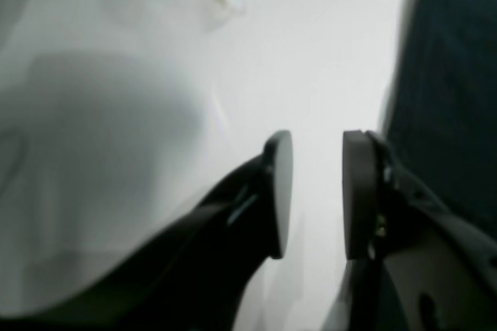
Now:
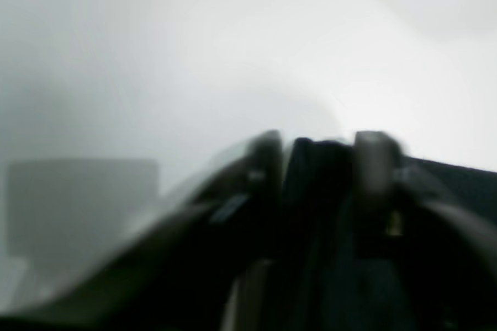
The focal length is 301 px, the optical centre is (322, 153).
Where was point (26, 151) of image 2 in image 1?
out of view
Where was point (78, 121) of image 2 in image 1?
out of view
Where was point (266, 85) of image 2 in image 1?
out of view
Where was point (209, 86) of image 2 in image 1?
out of view
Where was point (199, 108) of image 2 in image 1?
out of view
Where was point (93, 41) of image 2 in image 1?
out of view
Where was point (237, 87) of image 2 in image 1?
out of view
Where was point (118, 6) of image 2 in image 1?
out of view
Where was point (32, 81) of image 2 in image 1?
out of view
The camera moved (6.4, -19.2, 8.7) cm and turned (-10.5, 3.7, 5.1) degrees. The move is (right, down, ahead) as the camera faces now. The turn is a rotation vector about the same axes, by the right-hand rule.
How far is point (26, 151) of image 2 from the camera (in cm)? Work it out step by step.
In image 1: out of view, so can't triangulate
Depth by eye ≈ 10.7 cm
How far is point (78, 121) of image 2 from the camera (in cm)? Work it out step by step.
In image 1: out of view, so can't triangulate
Depth by eye ≈ 10.9 cm
